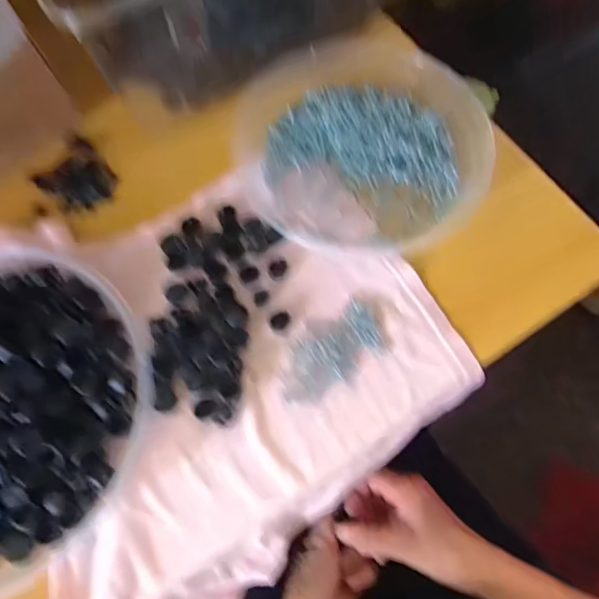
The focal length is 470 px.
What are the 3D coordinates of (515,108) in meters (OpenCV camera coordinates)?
(0.423, -0.375, 0.922)

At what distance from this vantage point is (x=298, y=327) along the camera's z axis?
35.7 cm

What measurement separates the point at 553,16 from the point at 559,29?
2.3cm

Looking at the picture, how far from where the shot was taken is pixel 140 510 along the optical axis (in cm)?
31.9

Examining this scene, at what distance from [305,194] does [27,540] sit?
12.70 inches

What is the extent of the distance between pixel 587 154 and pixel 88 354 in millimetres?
909

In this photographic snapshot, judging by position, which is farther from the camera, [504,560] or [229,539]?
[504,560]

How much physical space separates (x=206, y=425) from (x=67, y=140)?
28.9 cm

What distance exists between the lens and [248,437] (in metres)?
0.332

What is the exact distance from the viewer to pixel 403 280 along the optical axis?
371mm

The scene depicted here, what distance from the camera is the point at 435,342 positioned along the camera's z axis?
35.5 cm

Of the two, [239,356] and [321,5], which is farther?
[321,5]

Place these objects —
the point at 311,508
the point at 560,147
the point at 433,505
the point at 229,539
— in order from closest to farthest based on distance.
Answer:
1. the point at 229,539
2. the point at 311,508
3. the point at 433,505
4. the point at 560,147

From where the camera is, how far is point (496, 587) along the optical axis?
34.9 centimetres

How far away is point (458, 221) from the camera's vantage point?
0.380 metres

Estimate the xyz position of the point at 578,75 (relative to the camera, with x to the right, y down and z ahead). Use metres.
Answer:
(0.487, -0.391, 0.821)

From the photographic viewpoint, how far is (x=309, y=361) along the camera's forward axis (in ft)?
1.145

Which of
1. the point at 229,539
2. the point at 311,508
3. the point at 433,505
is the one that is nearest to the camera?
the point at 229,539

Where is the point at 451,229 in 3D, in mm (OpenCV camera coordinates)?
(123, -56, 379)

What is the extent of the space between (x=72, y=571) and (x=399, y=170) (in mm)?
382

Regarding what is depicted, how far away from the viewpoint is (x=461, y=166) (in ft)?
1.286

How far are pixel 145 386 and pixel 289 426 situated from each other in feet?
0.345

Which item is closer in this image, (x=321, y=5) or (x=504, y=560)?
(x=504, y=560)
